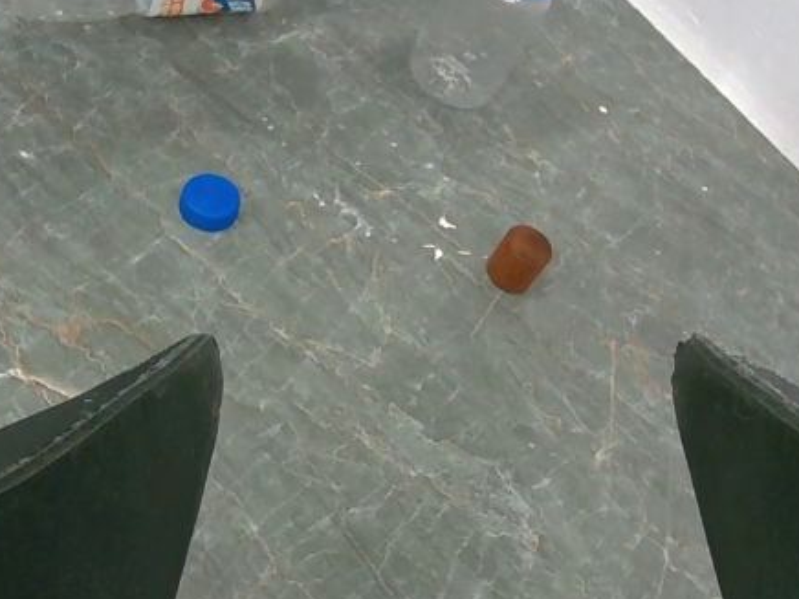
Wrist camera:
Prompt: Which way should the camera turn, left or right, for the blue cap at pixel (x=209, y=200) to leave the frame before whatever is at the centre of the current view does?
Options: right | left
Response: right

Prompt: With x increasing rightward, is the step dx from the blue cap at pixel (x=209, y=200) to the image centre positive?
Options: no | yes
Response: yes

